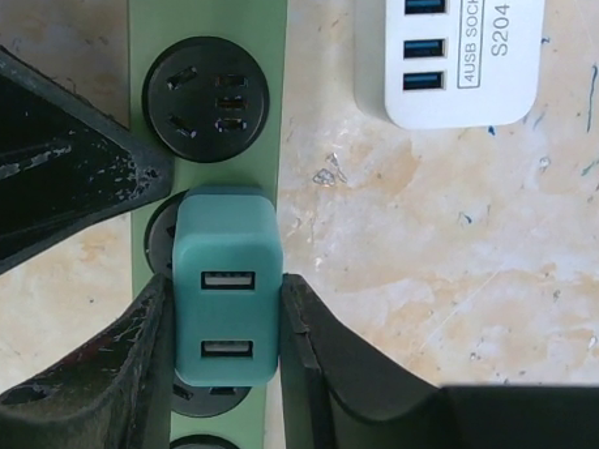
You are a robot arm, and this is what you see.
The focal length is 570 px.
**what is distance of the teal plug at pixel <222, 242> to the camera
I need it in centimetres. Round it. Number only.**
13

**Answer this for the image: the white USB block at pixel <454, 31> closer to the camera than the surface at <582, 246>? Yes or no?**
Yes

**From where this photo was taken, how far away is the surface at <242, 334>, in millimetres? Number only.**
134

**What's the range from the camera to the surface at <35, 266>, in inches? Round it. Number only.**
8

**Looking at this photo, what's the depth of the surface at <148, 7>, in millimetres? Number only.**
152

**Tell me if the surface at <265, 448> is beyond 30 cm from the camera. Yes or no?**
No

